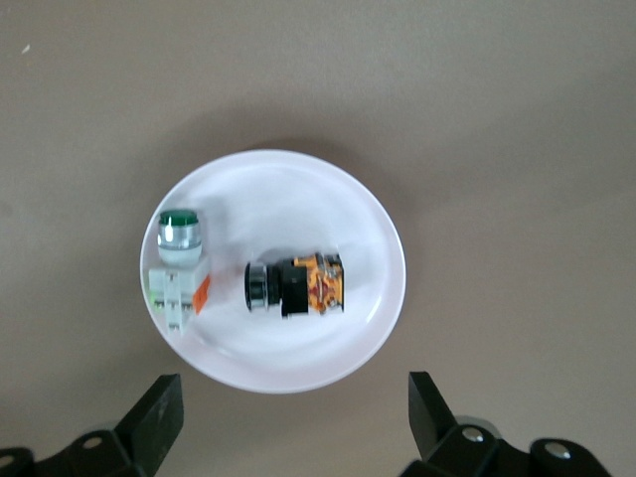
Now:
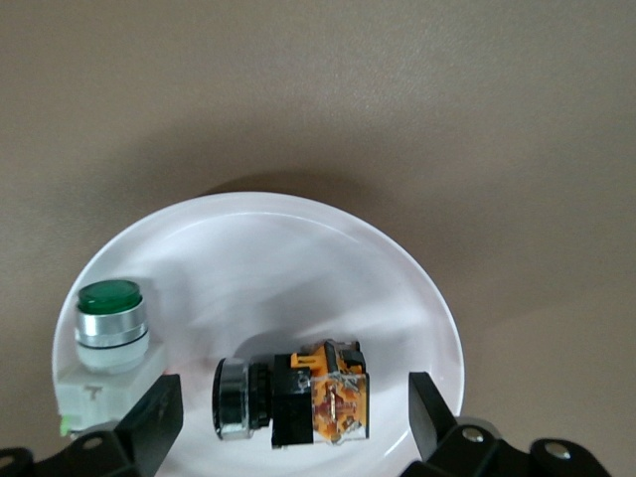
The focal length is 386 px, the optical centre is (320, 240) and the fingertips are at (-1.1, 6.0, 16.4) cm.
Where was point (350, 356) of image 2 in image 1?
[332, 259]
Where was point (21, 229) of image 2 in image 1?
[115, 176]
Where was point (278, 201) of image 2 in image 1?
[287, 157]
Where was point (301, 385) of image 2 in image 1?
[300, 276]
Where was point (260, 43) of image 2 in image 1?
[276, 54]
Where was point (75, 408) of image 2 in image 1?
[160, 286]
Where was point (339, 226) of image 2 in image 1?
[328, 175]
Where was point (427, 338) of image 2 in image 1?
[384, 253]
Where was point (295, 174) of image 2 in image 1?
[298, 139]
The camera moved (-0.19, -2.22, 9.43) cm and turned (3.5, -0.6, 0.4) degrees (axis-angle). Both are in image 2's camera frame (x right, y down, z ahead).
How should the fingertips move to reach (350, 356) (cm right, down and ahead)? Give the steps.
In image 1: (332, 259)
Lens distortion: small
Without the rotation = (332, 259) rotated by (-3.5, 0.6, -0.4) degrees = (336, 283)
Shift in y = 283 - 356 = -73 px
Pixels from centre = 283 - 240 = 43 px
Depth = (focal length × move down - pixels from centre × move ahead) / shift = (386 × (-2.22) - 43 × 9.43) / (-73) = (-856.92 - 405.49) / (-73) = -1262.41 / (-73) = 17.3 cm
Right of the camera = (x - centre x) × depth / focal length = (350 - 320) × 17.3 / 386 = 1.3 cm
Down from the camera = (y - centre y) × depth / focal length = (356 - 240) × 17.3 / 386 = 5.2 cm
Offset = (right, down, depth) - fingertips = (1.3, 5.2, 17.3) - (-1.1, 6.0, 16.4) = (2.4, -0.8, 0.9) cm
Between the fingers? maybe
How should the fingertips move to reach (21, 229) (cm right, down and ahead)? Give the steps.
In image 1: (115, 176)
Lens distortion: small
Without the rotation = (115, 176) rotated by (-3.5, 0.6, -0.4) degrees = (121, 202)
Shift in x = 121 - 21 = 100 px
Pixels from centre = 121 - 320 = -199 px
Depth = (focal length × move right - pixels from centre × move ahead) / shift = (386 × (-0.19) - (-199) × 9.43) / 100 = (-73.34 - (-1876.57)) / 100 = 1803.23 / 100 = 18.0 cm
Right of the camera ≈ -14.1 cm
Down from the camera ≈ -0.5 cm
Offset = (right, down, depth) - fingertips = (-14.1, -0.5, 18.0) - (-1.1, 6.0, 16.4) = (-13.0, -6.5, 1.6) cm
Between the fingers? no
